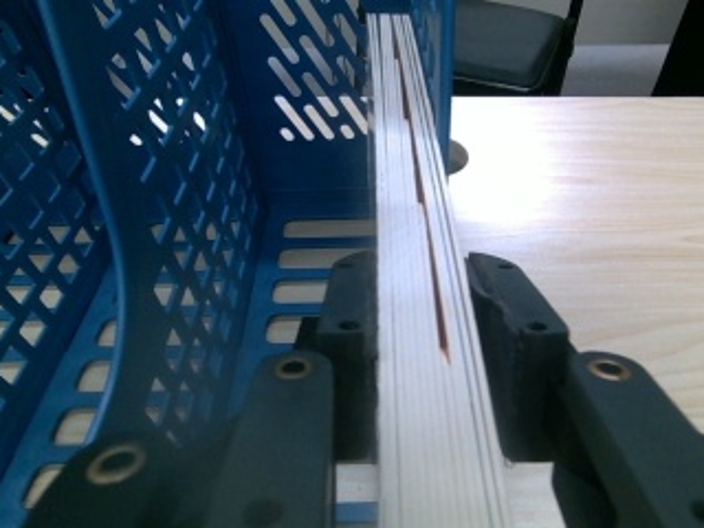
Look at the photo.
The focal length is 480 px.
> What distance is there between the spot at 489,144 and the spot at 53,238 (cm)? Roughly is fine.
roughly 27 cm
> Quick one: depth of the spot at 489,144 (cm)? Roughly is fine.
Depth: 34 cm.
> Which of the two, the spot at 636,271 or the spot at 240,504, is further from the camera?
The spot at 636,271 sits farther back.
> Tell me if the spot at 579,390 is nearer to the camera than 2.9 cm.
No.
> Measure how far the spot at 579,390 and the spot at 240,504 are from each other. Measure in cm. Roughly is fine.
Just about 5 cm.
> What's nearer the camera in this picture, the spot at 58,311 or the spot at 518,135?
The nearer one is the spot at 58,311.
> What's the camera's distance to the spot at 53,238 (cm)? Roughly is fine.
Approximately 23 cm.
